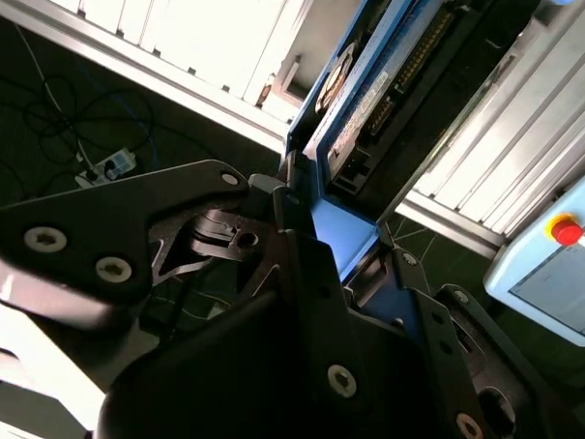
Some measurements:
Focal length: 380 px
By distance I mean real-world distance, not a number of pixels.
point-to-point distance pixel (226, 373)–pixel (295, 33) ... 0.39 meters.
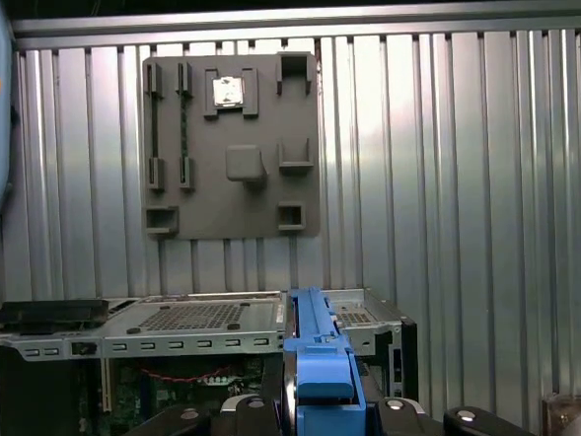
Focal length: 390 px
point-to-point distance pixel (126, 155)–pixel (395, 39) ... 0.36 meters.
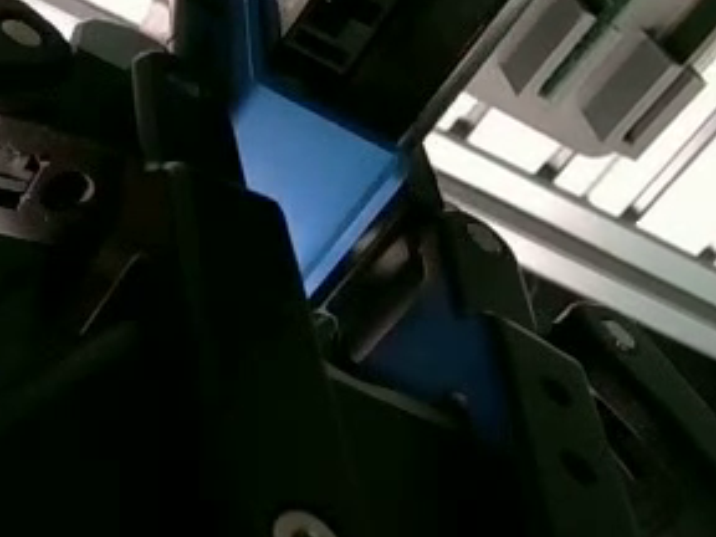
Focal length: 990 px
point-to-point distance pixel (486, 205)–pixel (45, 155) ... 0.30 meters.
